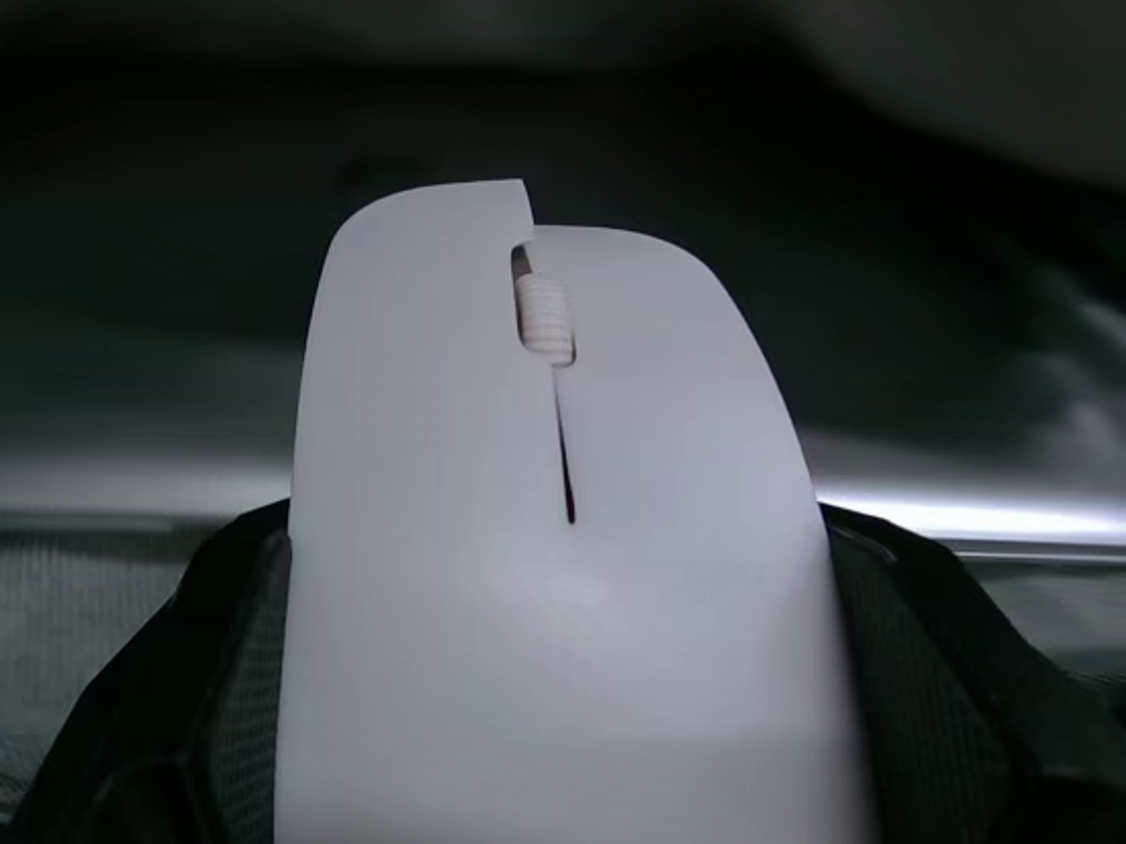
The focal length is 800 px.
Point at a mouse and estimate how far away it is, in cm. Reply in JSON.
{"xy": [569, 707], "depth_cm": 7.2}
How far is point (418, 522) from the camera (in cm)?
8.1
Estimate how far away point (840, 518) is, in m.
0.086
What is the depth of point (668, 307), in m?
0.100
